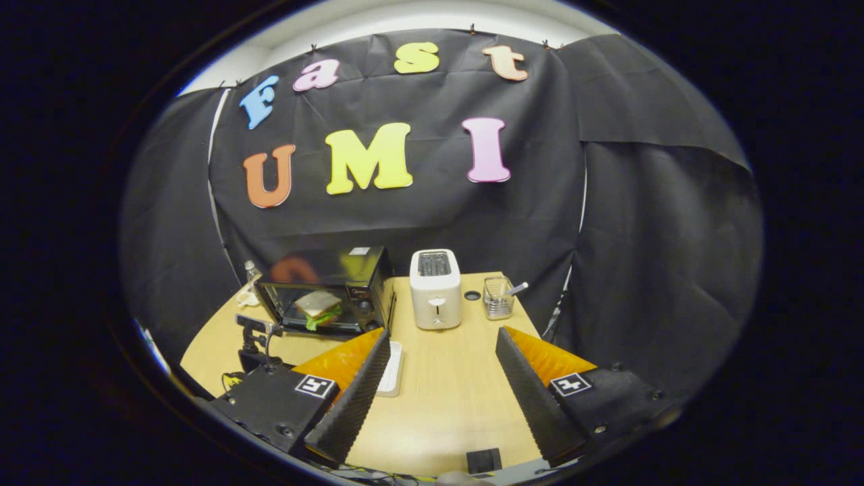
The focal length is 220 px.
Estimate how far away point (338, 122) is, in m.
0.672
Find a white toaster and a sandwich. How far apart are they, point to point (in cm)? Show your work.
White toaster: at (436, 281), depth ≈ 49.6 cm
Sandwich: at (319, 304), depth ≈ 50.7 cm
Difference in the image plane ≈ 32.8 cm
Depth difference = 50.7 - 49.6 = 1.1 cm
Distance = √(difference in the image plane² + depth difference²) = √(32.8² + 1.1²) = 32.8 cm
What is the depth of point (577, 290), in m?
0.859
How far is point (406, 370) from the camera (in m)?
0.410
